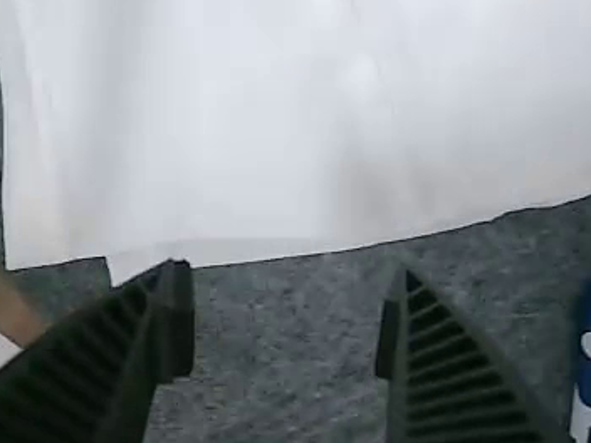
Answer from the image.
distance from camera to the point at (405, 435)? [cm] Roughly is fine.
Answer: It's roughly 9cm from the lens.
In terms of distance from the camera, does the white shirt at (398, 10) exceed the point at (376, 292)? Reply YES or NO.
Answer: NO.
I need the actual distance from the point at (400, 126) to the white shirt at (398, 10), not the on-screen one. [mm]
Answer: My estimate is 30mm.
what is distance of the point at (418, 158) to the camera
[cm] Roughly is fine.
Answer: Roughly 20cm from the viewpoint.
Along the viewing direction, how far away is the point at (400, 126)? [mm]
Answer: The depth is 192mm.
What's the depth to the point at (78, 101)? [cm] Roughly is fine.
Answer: Close to 18cm.
